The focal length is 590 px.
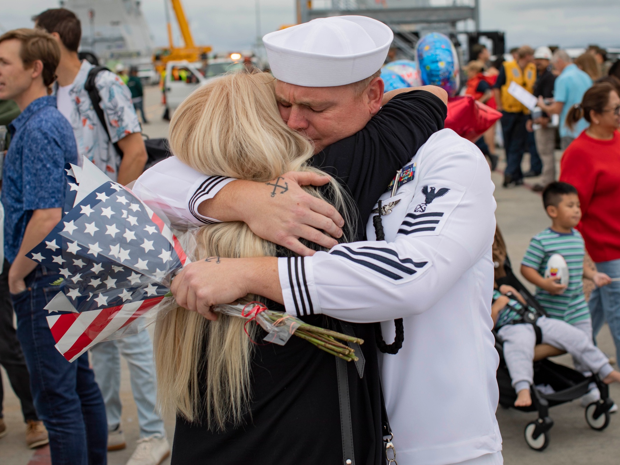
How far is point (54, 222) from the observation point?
2638 millimetres

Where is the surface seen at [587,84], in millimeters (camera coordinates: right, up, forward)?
(3723, 1984, 7884)

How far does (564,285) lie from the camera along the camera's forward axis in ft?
12.1

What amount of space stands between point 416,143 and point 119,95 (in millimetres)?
2352

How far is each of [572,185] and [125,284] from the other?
11.0ft

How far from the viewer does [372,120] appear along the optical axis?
162cm

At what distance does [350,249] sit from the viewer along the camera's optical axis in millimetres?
1363

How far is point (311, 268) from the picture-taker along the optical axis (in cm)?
134

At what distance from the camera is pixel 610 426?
141 inches

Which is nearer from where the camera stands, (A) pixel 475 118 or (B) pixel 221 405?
(B) pixel 221 405

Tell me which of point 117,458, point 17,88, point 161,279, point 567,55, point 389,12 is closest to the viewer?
point 161,279

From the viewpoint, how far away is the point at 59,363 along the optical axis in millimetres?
2696

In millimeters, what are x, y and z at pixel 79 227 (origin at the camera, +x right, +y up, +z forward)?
(-534, 11, 1358)

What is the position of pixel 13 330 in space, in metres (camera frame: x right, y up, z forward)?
(-1.89, -0.63, 3.75)

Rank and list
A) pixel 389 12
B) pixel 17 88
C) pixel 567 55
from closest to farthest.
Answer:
pixel 17 88
pixel 567 55
pixel 389 12

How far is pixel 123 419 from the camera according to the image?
3913mm

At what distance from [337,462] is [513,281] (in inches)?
104

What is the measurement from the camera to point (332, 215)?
142 cm

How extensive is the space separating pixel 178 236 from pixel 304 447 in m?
0.67

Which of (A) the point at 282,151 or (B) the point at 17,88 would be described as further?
(B) the point at 17,88

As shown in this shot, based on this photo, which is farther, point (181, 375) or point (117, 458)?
point (117, 458)

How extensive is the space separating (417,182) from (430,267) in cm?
27

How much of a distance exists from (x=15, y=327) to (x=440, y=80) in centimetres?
440
